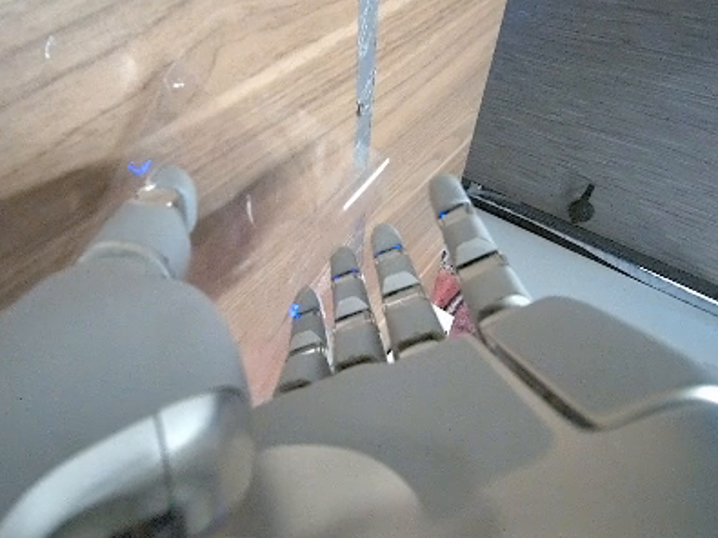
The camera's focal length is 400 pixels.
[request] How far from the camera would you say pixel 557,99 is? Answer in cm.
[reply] 154.4
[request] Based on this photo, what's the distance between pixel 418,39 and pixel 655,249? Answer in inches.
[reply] 67.9
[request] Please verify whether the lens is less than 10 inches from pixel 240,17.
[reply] yep
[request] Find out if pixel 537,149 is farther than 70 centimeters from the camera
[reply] yep
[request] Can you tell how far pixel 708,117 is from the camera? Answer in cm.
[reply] 134.3
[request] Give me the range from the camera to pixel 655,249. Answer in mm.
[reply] 1667
